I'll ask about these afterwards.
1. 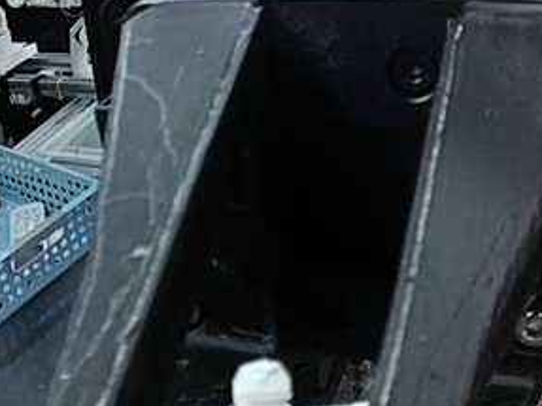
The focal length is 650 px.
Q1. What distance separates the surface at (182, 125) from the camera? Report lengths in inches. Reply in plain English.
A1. Looks like 2.7 in.

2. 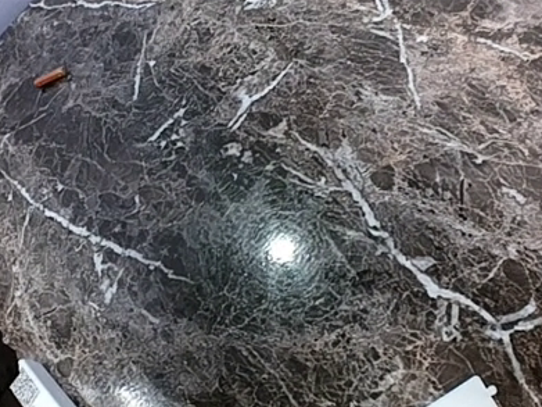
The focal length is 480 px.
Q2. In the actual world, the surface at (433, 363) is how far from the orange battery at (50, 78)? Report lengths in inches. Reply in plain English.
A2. 17.8 in or so.

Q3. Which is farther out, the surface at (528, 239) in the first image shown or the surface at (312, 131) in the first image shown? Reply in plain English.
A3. My answer is the surface at (312, 131) in the first image shown.

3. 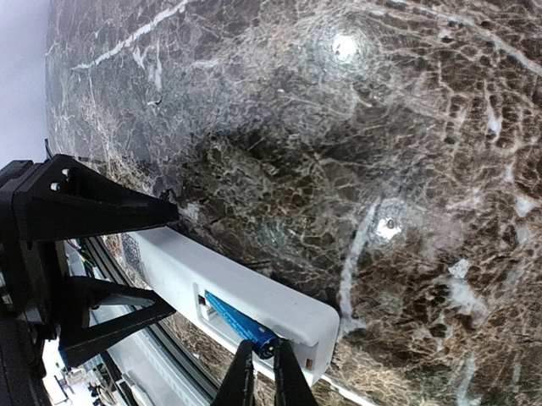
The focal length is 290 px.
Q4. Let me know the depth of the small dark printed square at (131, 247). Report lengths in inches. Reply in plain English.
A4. Approximately 6.4 in.

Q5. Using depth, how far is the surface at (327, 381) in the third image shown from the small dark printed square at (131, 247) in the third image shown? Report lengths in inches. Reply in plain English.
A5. Estimated: 5.2 in.

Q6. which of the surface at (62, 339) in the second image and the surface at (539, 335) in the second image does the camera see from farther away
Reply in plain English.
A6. The surface at (62, 339) in the second image is further.

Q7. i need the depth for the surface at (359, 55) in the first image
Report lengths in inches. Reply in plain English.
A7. Close to 3.2 in.

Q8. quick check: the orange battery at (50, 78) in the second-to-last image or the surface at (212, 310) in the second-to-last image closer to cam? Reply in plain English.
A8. It looks like the surface at (212, 310) in the second-to-last image is nearer.

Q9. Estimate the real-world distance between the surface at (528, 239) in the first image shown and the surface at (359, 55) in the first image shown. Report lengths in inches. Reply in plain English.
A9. Roughly 1.4 in in a straight line.

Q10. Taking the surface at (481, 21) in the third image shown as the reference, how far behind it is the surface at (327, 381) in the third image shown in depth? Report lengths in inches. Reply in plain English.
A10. About 2.6 in.

